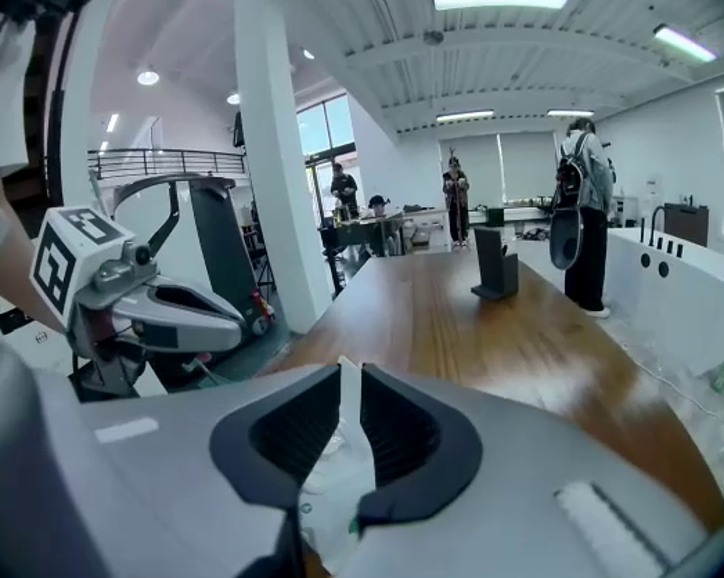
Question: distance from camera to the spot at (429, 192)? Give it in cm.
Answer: 515.4 centimetres.

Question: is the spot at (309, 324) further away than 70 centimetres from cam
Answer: Yes.

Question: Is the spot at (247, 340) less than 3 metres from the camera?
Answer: Yes.

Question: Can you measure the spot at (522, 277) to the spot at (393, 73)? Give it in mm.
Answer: 3558 millimetres.

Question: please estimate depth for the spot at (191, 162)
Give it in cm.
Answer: 445.2 centimetres.

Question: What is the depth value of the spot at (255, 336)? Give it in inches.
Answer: 48.7 inches.

